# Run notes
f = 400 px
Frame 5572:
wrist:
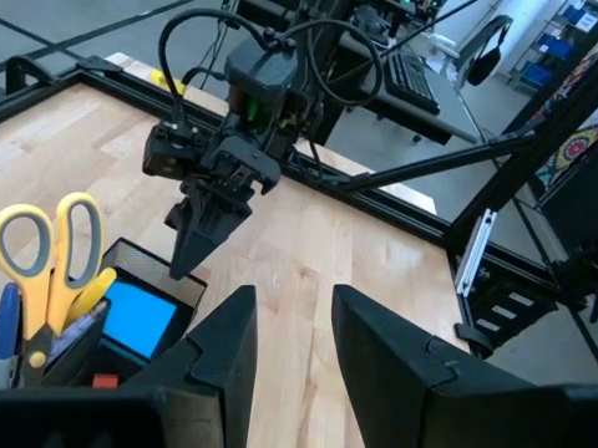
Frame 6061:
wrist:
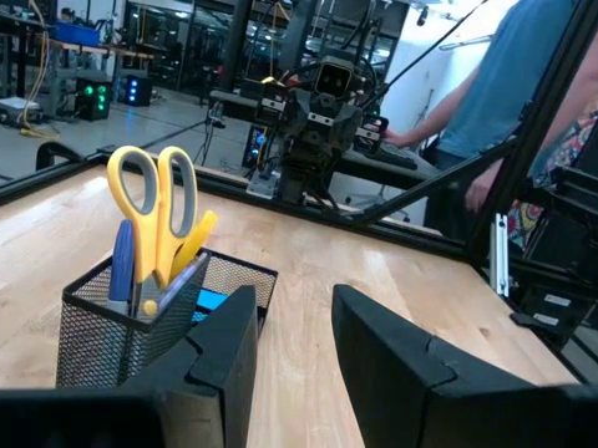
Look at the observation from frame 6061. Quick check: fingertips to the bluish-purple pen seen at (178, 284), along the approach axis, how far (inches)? 6.0 inches
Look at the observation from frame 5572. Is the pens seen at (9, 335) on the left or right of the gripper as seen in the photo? left
